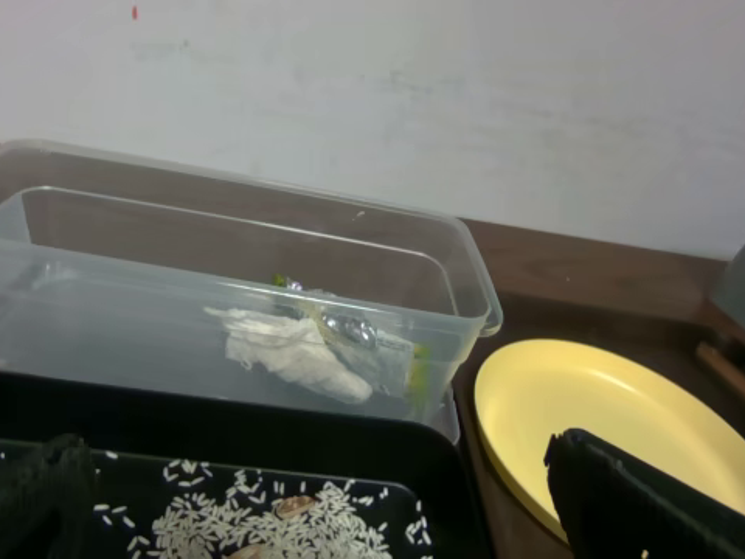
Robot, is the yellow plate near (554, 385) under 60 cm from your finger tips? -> Yep.
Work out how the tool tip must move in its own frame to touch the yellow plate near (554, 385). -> 17.3 cm to the right, then 15.9 cm down, then 22.6 cm forward.
